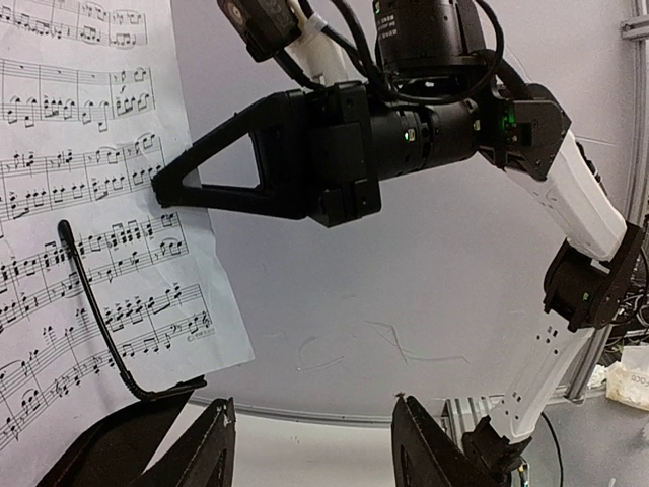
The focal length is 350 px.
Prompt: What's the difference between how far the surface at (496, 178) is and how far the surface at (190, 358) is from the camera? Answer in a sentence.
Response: The surface at (496, 178) is more remote from the camera than the surface at (190, 358) by 320 mm.

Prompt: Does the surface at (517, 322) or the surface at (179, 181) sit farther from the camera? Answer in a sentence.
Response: Of the surface at (517, 322) and the surface at (179, 181), the more remote from the camera is the surface at (517, 322).

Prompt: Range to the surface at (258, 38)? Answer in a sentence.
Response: In this image, the depth of the surface at (258, 38) is roughly 151 mm.

